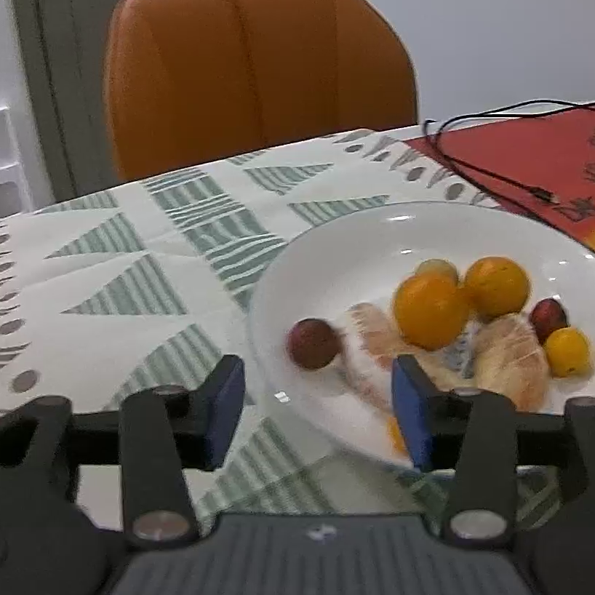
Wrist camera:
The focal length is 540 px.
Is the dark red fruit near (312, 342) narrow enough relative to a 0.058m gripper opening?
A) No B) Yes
B
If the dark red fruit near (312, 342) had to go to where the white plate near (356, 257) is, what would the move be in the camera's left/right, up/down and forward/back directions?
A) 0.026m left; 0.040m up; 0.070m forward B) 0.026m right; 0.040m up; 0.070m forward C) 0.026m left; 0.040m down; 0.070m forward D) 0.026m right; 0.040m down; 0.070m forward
B
